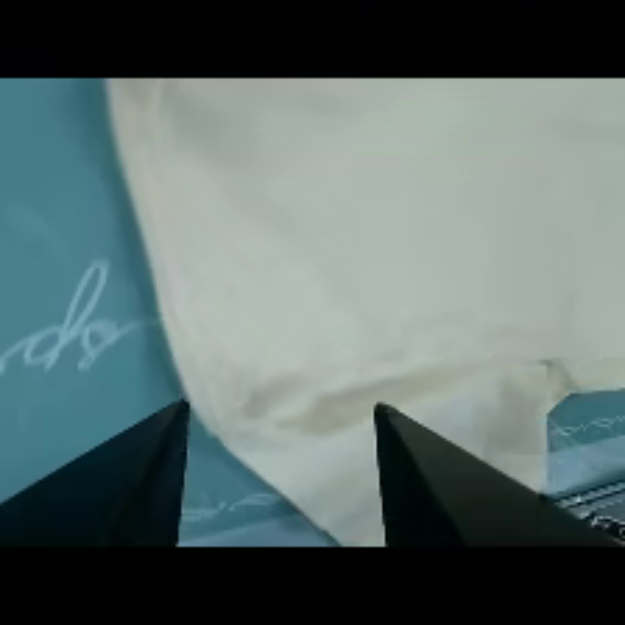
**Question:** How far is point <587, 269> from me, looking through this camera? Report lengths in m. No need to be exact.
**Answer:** 0.33

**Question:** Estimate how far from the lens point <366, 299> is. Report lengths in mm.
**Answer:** 280

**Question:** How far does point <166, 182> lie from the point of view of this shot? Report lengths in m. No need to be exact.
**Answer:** 0.21

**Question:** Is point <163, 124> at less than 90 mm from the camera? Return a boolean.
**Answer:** false

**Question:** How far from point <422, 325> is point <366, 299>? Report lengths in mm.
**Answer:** 38

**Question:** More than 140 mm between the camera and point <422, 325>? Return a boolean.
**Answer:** true

